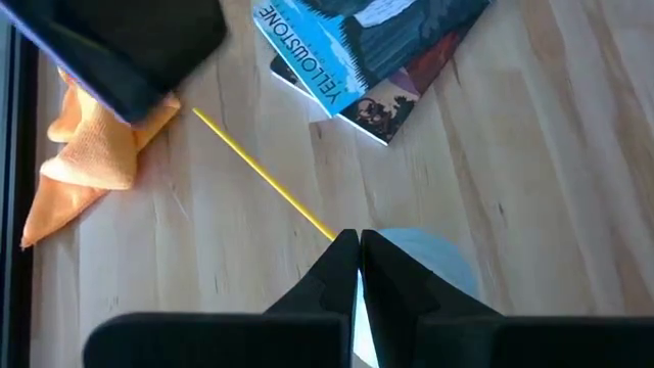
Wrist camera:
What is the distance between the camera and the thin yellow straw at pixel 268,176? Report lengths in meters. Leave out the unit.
0.34

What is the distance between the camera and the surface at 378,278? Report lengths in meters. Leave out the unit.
0.08

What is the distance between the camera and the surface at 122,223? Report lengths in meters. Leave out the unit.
0.35

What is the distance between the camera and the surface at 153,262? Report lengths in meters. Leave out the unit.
0.33

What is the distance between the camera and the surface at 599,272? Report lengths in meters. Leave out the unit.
0.28

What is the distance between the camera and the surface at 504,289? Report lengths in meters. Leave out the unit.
0.29

